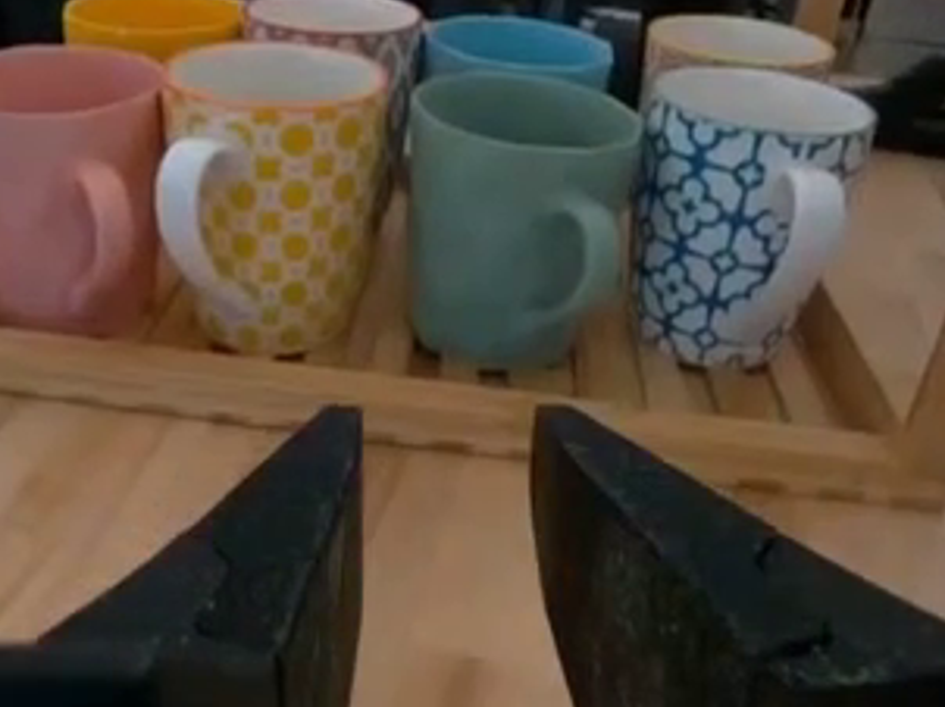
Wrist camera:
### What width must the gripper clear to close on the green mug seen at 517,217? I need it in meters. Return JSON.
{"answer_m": 0.075}

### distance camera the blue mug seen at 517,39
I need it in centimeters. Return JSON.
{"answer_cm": 49.9}

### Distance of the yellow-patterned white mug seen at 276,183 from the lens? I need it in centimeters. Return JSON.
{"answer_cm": 35.8}

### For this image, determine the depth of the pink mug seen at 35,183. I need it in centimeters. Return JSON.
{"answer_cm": 35.8}

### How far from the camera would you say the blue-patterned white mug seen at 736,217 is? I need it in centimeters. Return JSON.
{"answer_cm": 37.4}

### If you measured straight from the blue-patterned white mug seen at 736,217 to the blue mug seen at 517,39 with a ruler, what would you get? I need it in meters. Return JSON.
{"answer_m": 0.170}

